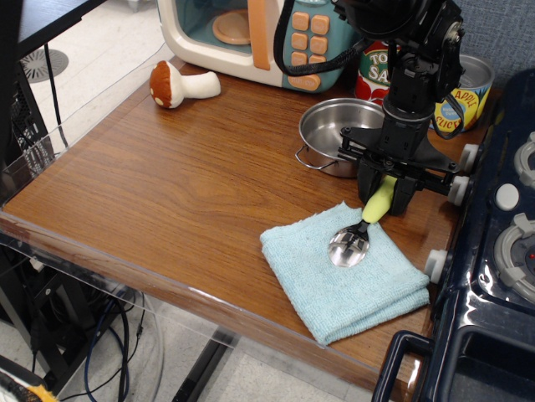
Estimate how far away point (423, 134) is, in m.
0.425
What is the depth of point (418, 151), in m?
0.426
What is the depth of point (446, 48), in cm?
33.6
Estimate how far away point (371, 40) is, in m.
0.295
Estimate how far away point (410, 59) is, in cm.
37.7
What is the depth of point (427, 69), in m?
0.369
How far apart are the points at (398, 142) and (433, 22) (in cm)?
11.3
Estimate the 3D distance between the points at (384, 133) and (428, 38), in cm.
10.4
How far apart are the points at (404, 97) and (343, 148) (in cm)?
8.8
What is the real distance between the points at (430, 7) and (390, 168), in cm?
18.0
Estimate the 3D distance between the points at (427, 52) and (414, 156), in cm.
11.4
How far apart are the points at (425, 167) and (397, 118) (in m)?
0.055
